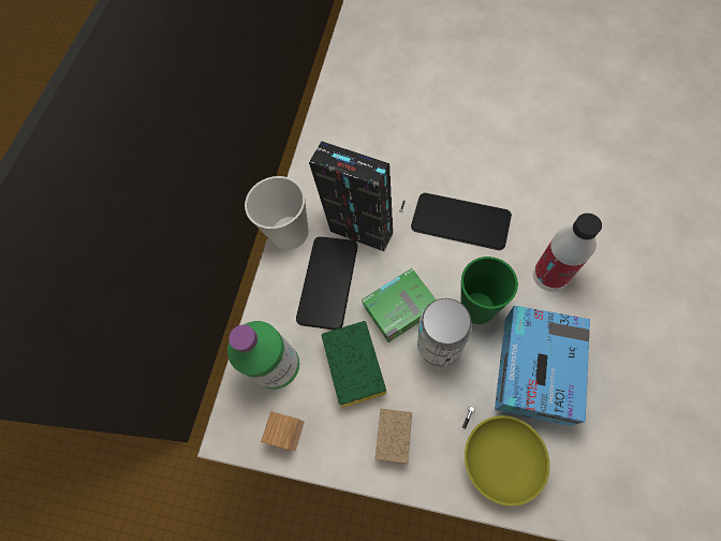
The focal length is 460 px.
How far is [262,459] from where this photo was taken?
0.636 m

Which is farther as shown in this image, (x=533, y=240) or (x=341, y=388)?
(x=533, y=240)

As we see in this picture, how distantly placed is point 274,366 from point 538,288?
40.4cm

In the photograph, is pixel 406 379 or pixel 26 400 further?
pixel 26 400

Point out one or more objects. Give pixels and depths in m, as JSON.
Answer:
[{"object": "phone", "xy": [461, 221], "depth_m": 0.743}, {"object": "sponge", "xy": [353, 364], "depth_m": 0.642}, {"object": "bottle", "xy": [263, 354], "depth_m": 0.562}, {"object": "box", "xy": [394, 436], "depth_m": 0.605}]

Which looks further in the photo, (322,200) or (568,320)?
(322,200)

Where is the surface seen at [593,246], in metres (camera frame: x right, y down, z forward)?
(0.294, -0.031, 0.580)

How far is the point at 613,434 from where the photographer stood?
60.9 centimetres

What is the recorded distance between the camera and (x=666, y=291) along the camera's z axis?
67.7cm

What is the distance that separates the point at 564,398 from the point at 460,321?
165mm

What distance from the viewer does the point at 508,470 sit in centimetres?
60.0

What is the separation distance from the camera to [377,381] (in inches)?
24.79

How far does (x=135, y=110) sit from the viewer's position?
2.808ft

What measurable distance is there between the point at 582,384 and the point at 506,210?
294mm

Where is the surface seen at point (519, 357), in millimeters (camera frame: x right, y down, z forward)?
(206, 113, 597)

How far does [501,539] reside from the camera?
110.7 cm

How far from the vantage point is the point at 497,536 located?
3.644 ft

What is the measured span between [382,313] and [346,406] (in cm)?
13.9
